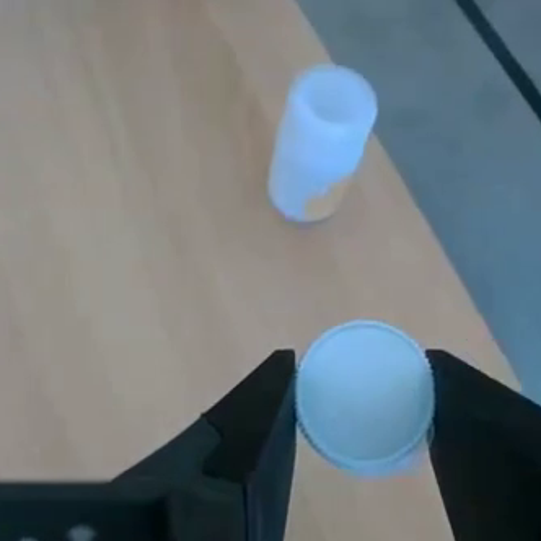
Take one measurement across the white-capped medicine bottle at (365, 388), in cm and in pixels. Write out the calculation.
Physical span ≈ 2.8 cm
Endpoints: (365, 320), (365, 475)
Apparent span = 475 - 320 = 155 px
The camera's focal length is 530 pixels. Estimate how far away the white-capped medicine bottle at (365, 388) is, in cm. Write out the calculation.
Depth = focal length · physical span / apparent span = 530 · 2.8 / 155 = 9.6 cm
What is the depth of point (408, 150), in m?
1.511
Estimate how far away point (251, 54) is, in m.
0.262
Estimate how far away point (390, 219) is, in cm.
24.1
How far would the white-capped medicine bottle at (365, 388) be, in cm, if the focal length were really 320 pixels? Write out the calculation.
Depth = focal length · physical span / apparent span = 320 · 2.8 / 155 = 5.8 cm
